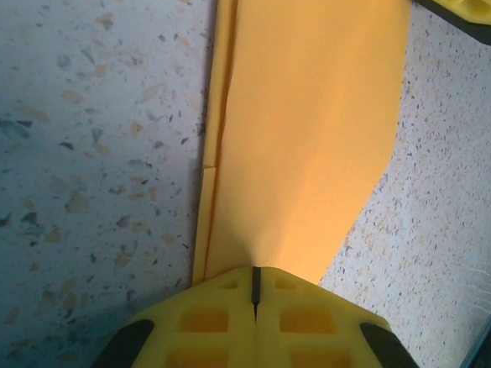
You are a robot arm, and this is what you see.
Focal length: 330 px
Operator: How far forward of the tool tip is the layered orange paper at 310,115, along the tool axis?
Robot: approx. 31 mm
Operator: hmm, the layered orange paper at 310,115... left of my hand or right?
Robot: right
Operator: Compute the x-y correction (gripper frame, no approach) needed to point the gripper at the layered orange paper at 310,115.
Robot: 17 mm right, 41 mm up
